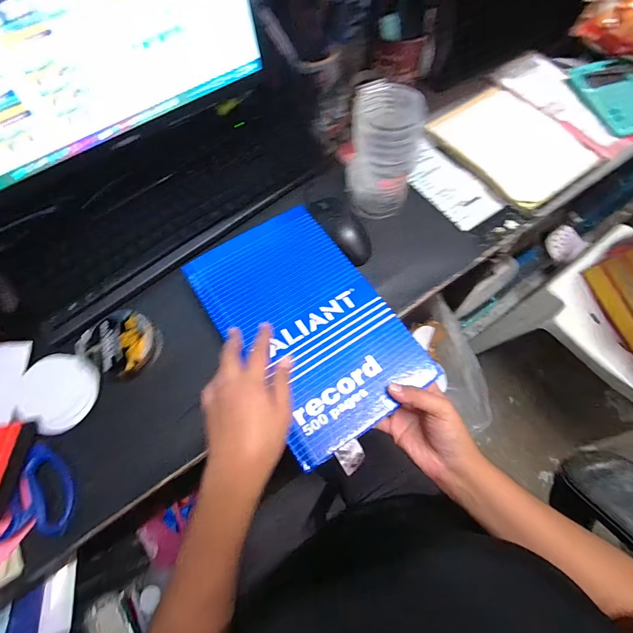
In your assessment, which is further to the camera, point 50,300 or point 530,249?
point 530,249

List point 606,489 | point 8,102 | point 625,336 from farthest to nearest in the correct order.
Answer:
1. point 625,336
2. point 606,489
3. point 8,102

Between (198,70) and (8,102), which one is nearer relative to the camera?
(8,102)

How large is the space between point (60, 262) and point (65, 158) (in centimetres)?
12.7

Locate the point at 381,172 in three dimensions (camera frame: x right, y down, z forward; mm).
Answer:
(83, -183, 447)

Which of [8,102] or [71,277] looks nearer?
[8,102]

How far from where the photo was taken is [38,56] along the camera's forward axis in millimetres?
354

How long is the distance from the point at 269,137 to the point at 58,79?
26.2 centimetres

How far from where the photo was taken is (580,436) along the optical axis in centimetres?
106.1

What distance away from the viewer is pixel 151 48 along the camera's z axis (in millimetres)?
406

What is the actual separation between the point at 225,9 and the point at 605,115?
575 mm

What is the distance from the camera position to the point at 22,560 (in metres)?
0.358

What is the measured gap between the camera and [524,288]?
3.830 ft

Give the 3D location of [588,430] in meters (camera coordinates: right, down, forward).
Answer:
(0.823, 0.345, 1.062)

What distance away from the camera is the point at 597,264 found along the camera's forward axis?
71.4cm

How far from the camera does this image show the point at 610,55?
58.4 cm

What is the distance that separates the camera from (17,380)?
0.410 m

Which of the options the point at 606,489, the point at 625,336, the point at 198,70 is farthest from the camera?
the point at 625,336

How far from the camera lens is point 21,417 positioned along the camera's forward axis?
393 millimetres

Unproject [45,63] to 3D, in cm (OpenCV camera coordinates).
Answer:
(-27.9, -25.9, 36.0)

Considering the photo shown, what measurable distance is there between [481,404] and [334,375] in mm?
358

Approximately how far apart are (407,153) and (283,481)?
0.502m

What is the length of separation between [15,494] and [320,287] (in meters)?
0.386
